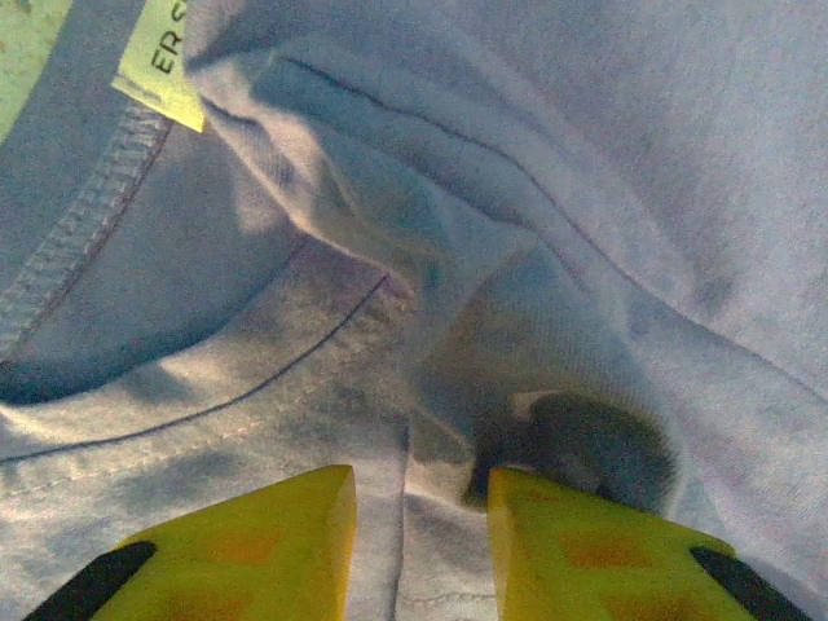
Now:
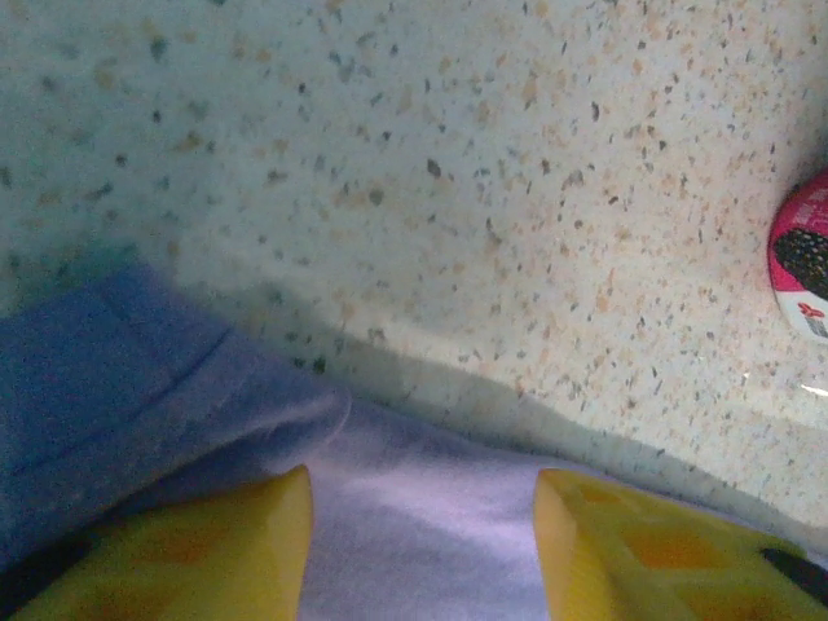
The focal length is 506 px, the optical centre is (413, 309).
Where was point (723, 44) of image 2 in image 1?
out of view
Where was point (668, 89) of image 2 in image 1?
out of view
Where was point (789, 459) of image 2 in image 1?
out of view
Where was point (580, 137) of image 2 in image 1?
out of view
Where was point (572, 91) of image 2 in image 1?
out of view
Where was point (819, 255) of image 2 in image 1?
out of view
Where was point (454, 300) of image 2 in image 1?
out of view
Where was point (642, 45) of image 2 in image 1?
out of view
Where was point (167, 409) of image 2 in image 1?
moved
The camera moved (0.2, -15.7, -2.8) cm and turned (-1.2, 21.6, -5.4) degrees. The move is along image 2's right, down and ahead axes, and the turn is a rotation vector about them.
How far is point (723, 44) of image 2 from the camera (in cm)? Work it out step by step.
Match in image 1: out of view, so can't triangulate
Depth by eye ≈ 12.9 cm
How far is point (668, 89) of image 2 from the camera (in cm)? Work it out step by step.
Match in image 1: out of view, so can't triangulate
Depth by eye ≈ 12.3 cm
